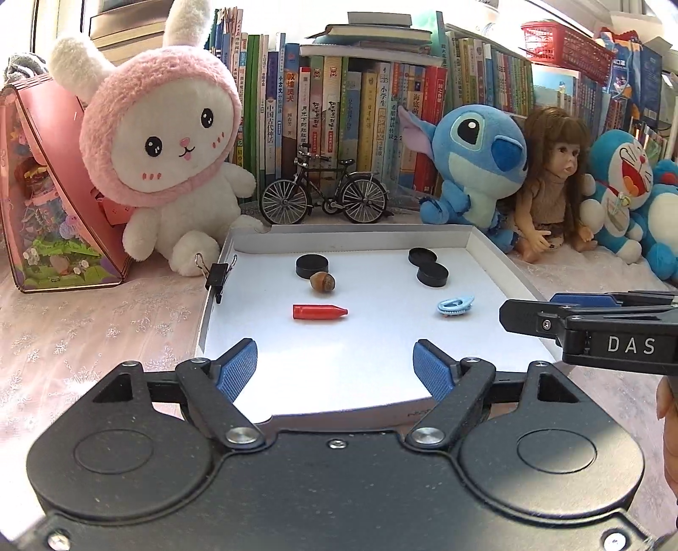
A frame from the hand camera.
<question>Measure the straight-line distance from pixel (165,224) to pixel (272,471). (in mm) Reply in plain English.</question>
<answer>The estimated distance from pixel (272,471) to pixel (165,224) is 302 mm.</answer>
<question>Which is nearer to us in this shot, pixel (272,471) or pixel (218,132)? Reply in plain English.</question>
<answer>Comparing pixel (272,471) with pixel (218,132), the nearer to the camera is pixel (272,471).</answer>
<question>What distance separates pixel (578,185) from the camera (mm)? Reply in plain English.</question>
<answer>In this image, the depth of pixel (578,185) is roughly 396 mm.</answer>
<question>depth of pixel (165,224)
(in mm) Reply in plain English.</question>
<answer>Looking through the camera, pixel (165,224) is about 290 mm away.</answer>
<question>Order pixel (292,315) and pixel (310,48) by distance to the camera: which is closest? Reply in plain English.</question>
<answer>Looking at pixel (292,315) and pixel (310,48), what sits nearer the lens is pixel (292,315).</answer>
